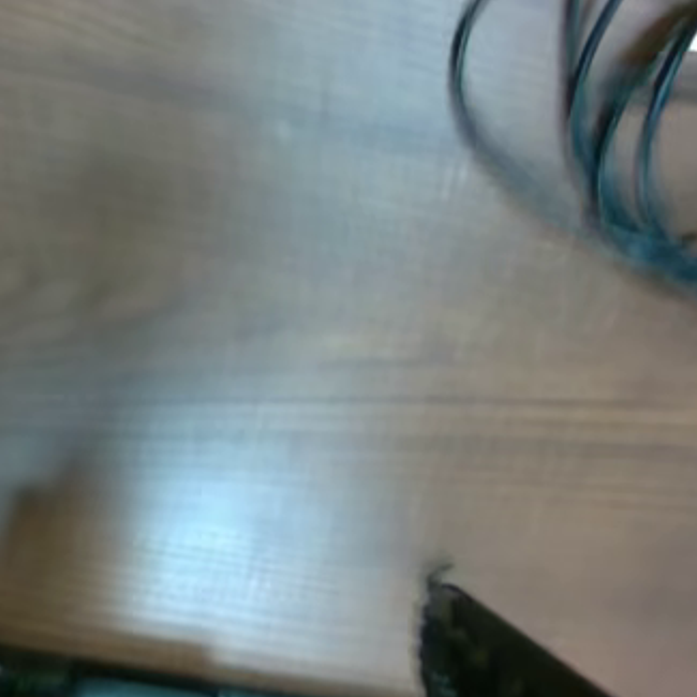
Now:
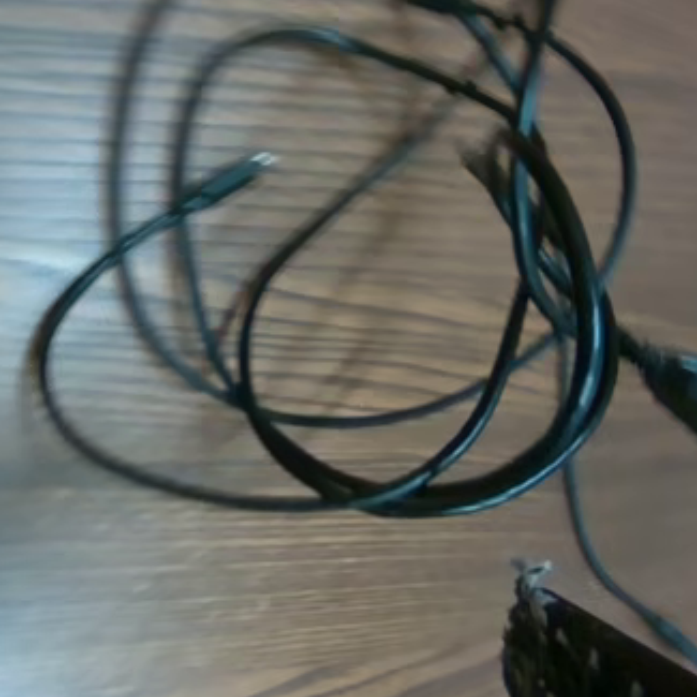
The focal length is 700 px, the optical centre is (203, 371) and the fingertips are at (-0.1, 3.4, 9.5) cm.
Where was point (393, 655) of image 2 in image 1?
out of view
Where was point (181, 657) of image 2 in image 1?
[527, 342]
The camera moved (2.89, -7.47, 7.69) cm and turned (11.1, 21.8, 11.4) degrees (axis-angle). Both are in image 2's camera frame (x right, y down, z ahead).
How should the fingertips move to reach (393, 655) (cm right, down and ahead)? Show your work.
Same point in image 1: out of view, so can't triangulate
Depth by eye: about 31.3 cm
Right of the camera = (x - centre x) * depth / focal length = (393 - 203) * 31.3 / 700 = 8.5 cm
Down from the camera = (y - centre y) * depth / focal length = (655 - 371) * 31.3 / 700 = 12.7 cm
Offset = (right, down, depth) - fingertips = (8.5, 12.7, 31.3) - (-0.1, 3.4, 9.5) = (8.6, 9.3, 21.8) cm
Would closing now pinch that exact spot? no
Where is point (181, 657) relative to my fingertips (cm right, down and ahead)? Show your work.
Same point in image 1: (527, 342)
Lens distortion: small
Without the rotation = (527, 342) rotated by (-11.1, -21.8, -11.4) degrees = (244, 443)
Disparity in y = 443 - 657 = -214 px
Pixels from centre = 443 - 371 = 72 px
Depth = (focal length * move down - pixels from centre * move ahead) / disparity = (700 * (-7.47) - 72 * 7.69) / (-214) = (-5229 - 553.68) / (-214) = -5782.68 / (-214) = 27.0 cm
Right of the camera = (x - centre x) * depth / focal length = (181 - 203) * 27.0 / 700 = -0.8 cm
Down from the camera = (y - centre y) * depth / focal length = (657 - 371) * 27.0 / 700 = 11.0 cm
Offset = (right, down, depth) - fingertips = (-0.8, 11.0, 27.0) - (-0.1, 3.4, 9.5) = (-0.7, 7.6, 17.5) cm
Would closing now pinch that exact spot? no
